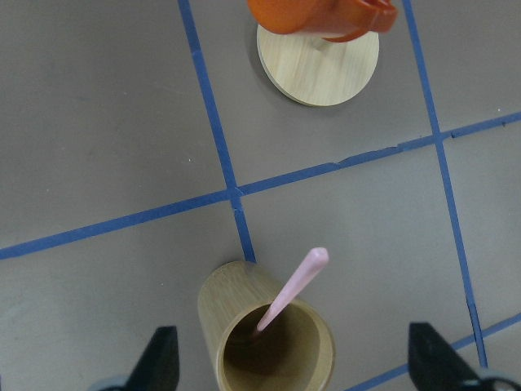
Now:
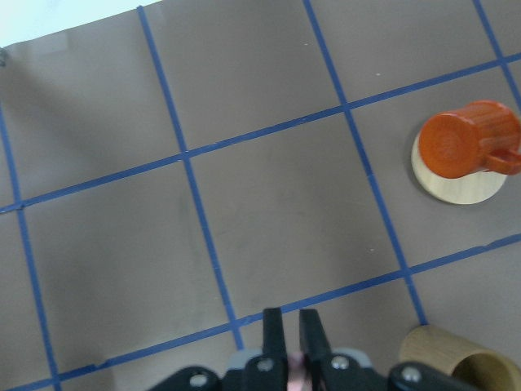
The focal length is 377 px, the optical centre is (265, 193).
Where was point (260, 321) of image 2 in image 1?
[6, 259]
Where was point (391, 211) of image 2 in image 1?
[221, 106]
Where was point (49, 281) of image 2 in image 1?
out of view
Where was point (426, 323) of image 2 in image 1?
[251, 259]
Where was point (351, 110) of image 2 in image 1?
out of view
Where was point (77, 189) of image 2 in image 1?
out of view
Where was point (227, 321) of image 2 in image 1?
out of view
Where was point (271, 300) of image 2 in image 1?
[25, 228]
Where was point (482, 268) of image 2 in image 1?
[330, 191]
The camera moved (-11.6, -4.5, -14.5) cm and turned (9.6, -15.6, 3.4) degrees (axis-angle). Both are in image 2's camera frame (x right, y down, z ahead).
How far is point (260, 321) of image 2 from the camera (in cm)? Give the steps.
Match in image 1: (6, 259)
Lens distortion: small
With the camera's turn undone = (6, 259) rotated by (-9.6, 15.6, -3.4) degrees = (134, 325)
Shift in x = 134 - 260 = -126 px
Pixels from centre = 134 - 265 = -131 px
Depth = (focal length * move right - pixels from centre * move ahead) / shift = (377 * (-11.6) - (-131) * (-14.5)) / (-126) = (-4373.2 - 1899.5) / (-126) = -6272.7 / (-126) = 49.8 cm
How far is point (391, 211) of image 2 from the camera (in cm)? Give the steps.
Match in image 1: (221, 106)
Lens distortion: small
With the camera's turn undone = (221, 106) rotated by (-9.6, 15.6, -3.4) degrees = (321, 170)
Shift in x = 321 - 391 = -70 px
Pixels from centre = 321 - 265 = 56 px
Depth = (focal length * move right - pixels from centre * move ahead) / shift = (377 * (-11.6) - 56 * (-14.5)) / (-70) = (-4373.2 - (-812)) / (-70) = -3561.2 / (-70) = 50.9 cm
